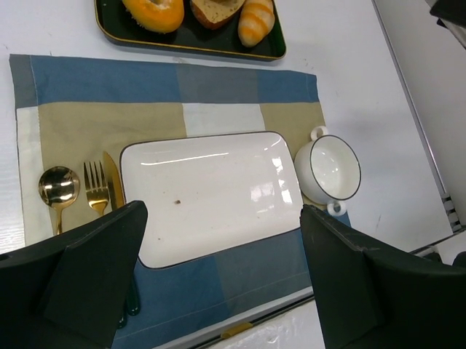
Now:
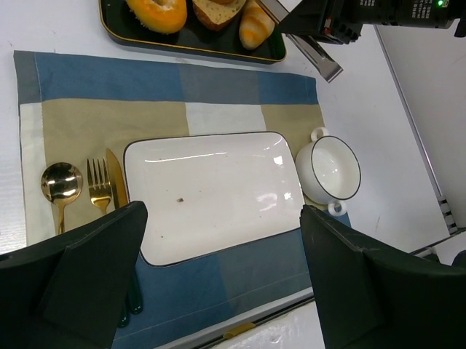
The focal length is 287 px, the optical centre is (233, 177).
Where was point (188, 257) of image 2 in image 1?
[185, 259]
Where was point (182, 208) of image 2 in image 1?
[179, 210]
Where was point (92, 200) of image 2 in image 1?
[90, 203]
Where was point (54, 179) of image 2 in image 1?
[51, 184]
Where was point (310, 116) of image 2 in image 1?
[310, 115]
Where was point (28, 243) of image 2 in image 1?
[26, 245]
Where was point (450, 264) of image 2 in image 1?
[451, 263]
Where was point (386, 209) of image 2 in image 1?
[387, 207]
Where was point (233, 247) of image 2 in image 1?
[230, 248]
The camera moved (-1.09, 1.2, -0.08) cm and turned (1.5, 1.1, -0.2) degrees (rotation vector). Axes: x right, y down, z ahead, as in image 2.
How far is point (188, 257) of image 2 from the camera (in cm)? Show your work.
Same point in image 1: (185, 259)
Lens distortion: small
Without the rotation = (185, 259) rotated by (-1.5, -1.1, 0.2) degrees = (179, 267)
Disparity in y = 267 - 257 = 10 px
Pixels from centre = 267 - 177 = 90 px
Depth = (focal length × move down - pixels from centre × move ahead) / disparity = (287 × 1.2 - 90 × (-0.08)) / 10 = (344.4 - (-7.2)) / 10 = 351.6 / 10 = 35.2 cm
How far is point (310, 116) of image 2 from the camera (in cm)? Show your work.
Same point in image 1: (310, 115)
Lens distortion: small
Without the rotation = (310, 115) rotated by (-1.5, -1.1, 0.2) degrees = (304, 123)
Disparity in y = 123 - 116 = 7 px, too small to triangulate
Depth by eye ≈ 52.4 cm
